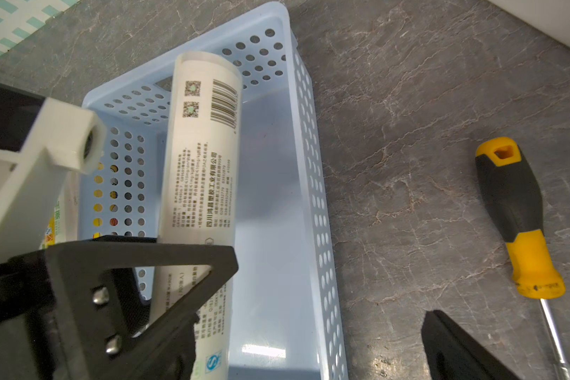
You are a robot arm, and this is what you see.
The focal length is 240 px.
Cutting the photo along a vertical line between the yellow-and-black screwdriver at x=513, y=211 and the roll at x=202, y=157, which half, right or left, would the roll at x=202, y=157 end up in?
left
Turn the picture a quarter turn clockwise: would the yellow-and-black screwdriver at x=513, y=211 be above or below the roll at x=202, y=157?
below
